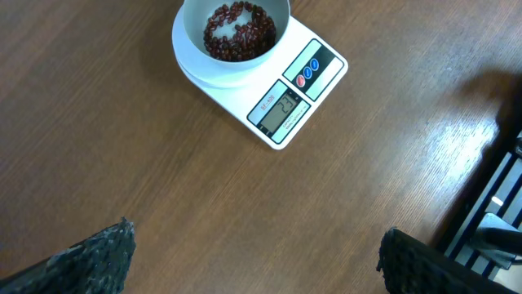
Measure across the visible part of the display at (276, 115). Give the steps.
Actual size ~ 5.1 cm
Endpoints: (266, 128), (291, 97)
Apparent size = sqrt((291 - 266)**2 + (128 - 97)**2) = 40 px
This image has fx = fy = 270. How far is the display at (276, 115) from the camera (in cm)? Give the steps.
Depth = focal length * actual size / apparent size = 270 * 5.1 / 40 = 34.4 cm
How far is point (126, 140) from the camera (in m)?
0.362
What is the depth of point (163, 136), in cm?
36.1
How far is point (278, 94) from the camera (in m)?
0.343
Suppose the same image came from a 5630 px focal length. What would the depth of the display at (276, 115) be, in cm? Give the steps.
Depth = focal length * actual size / apparent size = 5630 * 5.1 / 40 = 717.8 cm
